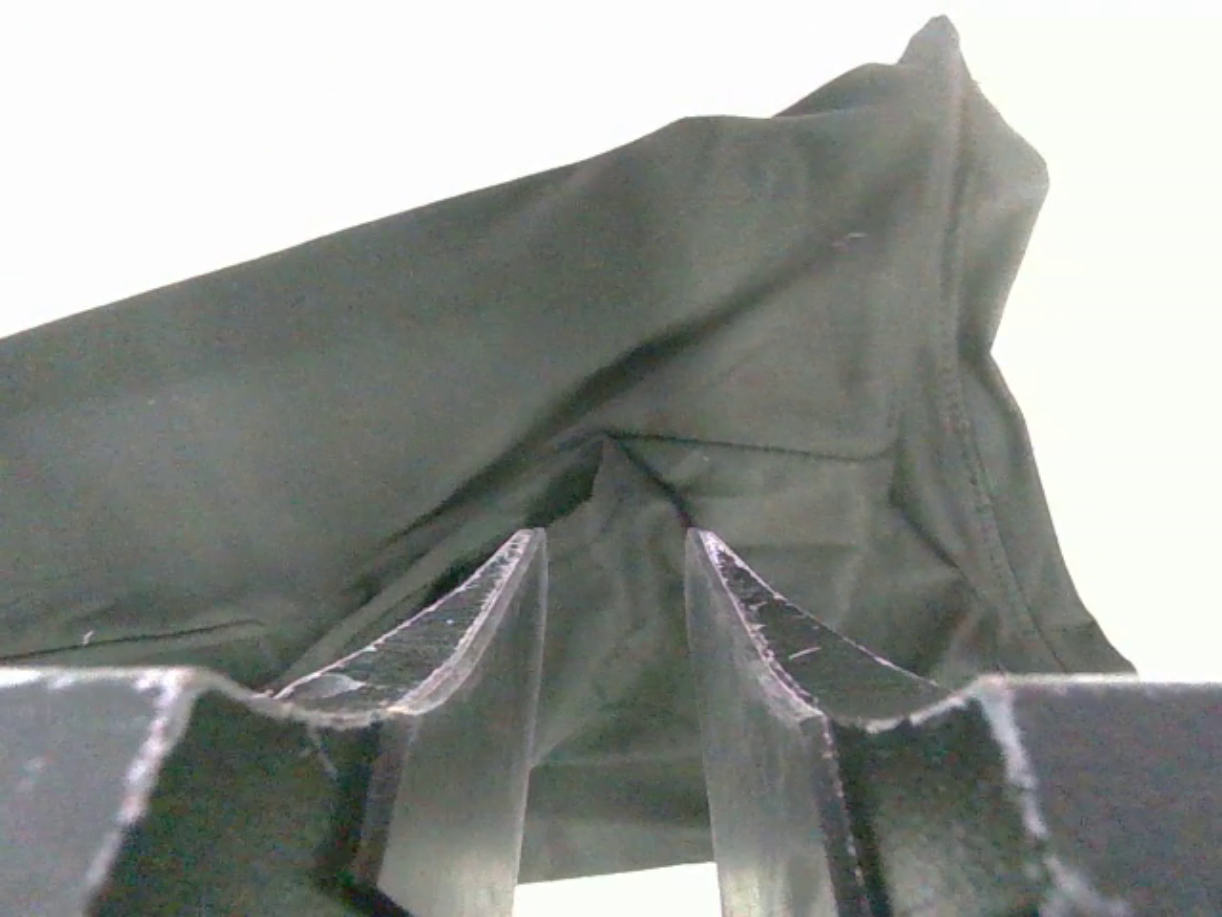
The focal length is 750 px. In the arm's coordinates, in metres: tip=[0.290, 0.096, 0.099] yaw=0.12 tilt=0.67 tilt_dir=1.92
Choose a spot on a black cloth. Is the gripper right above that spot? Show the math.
Black cloth: at (722, 323)
Spot straight below the gripper: (647, 452)
Error right in the image ≈ 0.020 m
Error up in the image ≈ 0.036 m
Image right, in the arm's axes = (cos(yaw), sin(yaw)) = (cos(0.12), sin(0.12)) = (0.993, 0.120)
Image up, in the arm's axes = (-sin(yaw), cos(yaw)) = (-0.120, 0.993)
Move = error right × image right + error up × image up = 0.020 × (0.993, 0.120) + 0.036 × (-0.120, 0.993) = (0.016, 0.038) m
Target = tip + move = (0.290, 0.096) + (0.016, 0.038) = (0.306, 0.134) m
Length of the move = √(0.016² + 0.038²) = 0.041 m
Lined up (within 0.02 m)? 0.041 ≥ 0.02, so no
